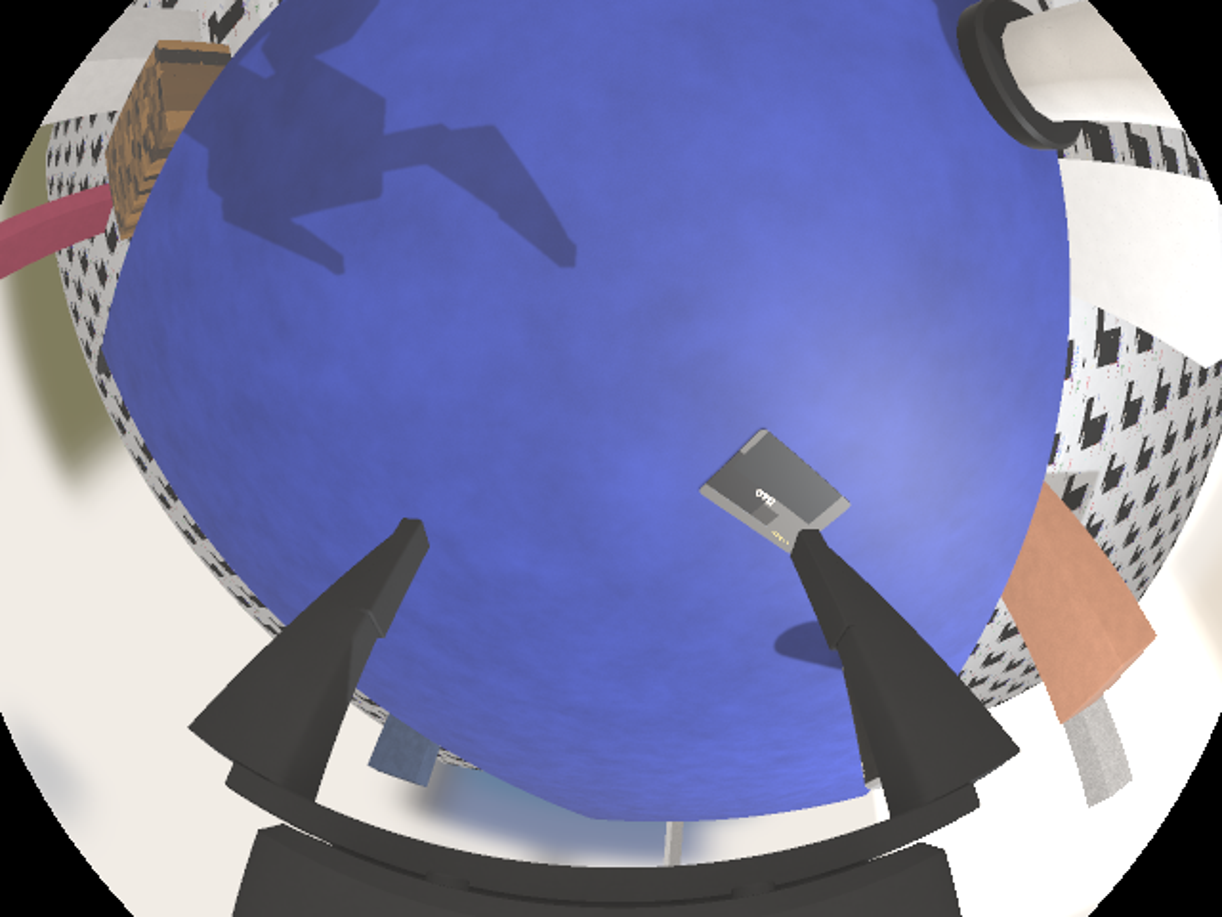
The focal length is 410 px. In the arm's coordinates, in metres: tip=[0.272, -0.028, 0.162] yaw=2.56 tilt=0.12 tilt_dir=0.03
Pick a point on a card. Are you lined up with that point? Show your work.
Card: at (774, 491)
Where the gripper would land: (636, 382)
Gap right in the image ≈ 0.084 m
Gap up in the image ≈ -0.059 m
Image right, in the arm's axes = (cos(yaw), sin(yaw)) = (cos(2.56), sin(2.56)) = (-0.836, 0.549)
Image up, in the arm's axes = (-sin(yaw), cos(yaw)) = (-0.549, -0.836)
Move = gap right × image right + gap up × image up = 0.084 × (-0.836, 0.549) + (-0.059) × (-0.549, -0.836) = (-0.038, 0.095) m
New position = tip + move = (0.272, -0.028) + (-0.038, 0.095) = (0.234, 0.067) m
Length of the move = √((-0.038)² + 0.095²) = 0.102 m
Lined up (within 0.02 m)? 0.102 ≥ 0.02, so no
